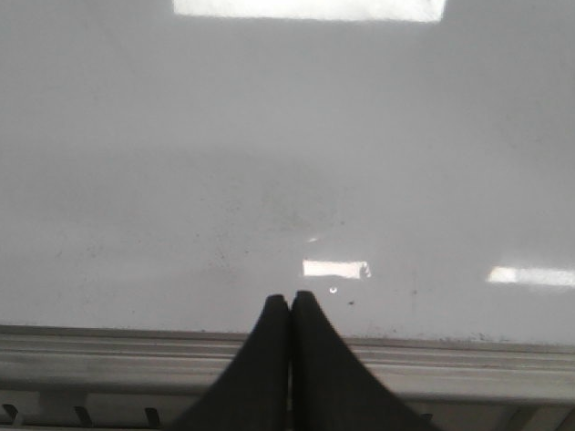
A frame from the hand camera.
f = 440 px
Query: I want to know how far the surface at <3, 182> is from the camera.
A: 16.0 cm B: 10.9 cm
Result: A: 16.0 cm
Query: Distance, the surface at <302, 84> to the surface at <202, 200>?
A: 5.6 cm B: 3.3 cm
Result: A: 5.6 cm
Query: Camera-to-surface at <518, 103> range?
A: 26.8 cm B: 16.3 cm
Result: B: 16.3 cm
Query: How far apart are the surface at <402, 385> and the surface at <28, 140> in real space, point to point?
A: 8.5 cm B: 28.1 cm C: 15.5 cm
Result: C: 15.5 cm
